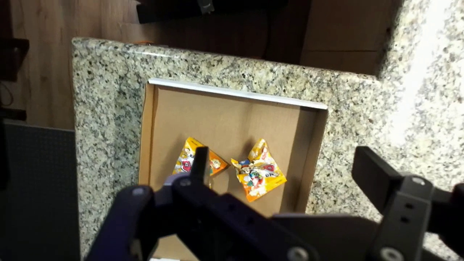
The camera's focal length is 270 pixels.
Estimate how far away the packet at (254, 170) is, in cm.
52.0
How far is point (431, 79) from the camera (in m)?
0.498
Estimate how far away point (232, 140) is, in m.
0.526
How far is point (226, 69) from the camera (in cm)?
49.1
